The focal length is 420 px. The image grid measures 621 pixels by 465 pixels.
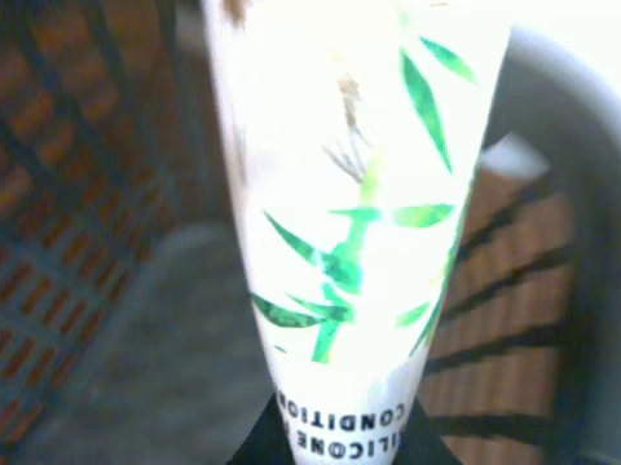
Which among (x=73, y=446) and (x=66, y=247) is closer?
(x=66, y=247)

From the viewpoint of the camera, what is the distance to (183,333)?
35.4cm

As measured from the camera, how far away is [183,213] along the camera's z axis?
36.1cm

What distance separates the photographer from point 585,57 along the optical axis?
355mm

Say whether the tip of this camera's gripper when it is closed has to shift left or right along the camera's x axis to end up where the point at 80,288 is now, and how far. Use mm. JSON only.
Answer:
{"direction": "left", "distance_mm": 168}

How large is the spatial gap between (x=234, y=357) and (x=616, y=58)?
1.370 ft

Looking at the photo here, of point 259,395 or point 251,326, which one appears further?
point 251,326

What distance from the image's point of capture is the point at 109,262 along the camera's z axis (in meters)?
0.324

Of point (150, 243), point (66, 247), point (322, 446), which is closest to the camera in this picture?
point (322, 446)

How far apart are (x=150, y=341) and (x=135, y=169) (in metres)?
0.140

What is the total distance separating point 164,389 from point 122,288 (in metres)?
0.086

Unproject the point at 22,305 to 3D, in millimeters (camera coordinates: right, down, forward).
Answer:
(-174, 44, 268)

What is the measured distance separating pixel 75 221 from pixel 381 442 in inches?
10.75

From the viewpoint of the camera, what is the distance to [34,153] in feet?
0.766

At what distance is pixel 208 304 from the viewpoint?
1.200ft

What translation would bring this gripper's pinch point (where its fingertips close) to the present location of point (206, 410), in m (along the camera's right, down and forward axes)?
(-0.087, 0.103, 0.236)

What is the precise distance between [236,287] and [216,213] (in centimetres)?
6.6

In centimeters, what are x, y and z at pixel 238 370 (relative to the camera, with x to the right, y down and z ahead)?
(-5.7, 11.1, 34.4)

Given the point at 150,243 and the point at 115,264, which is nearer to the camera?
the point at 115,264

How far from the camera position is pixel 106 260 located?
1.051 feet

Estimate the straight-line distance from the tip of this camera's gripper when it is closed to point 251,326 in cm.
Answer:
27.5

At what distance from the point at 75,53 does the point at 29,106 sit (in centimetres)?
3.6

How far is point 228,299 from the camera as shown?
1.210ft

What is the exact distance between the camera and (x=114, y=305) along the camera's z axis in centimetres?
34.5

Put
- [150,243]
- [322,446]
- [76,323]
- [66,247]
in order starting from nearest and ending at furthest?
1. [322,446]
2. [66,247]
3. [76,323]
4. [150,243]

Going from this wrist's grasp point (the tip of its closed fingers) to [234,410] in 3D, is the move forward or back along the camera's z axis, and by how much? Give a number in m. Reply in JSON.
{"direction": "forward", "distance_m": 0.236}

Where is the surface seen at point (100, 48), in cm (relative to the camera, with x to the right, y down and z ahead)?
(-11.3, -10.0, 23.6)
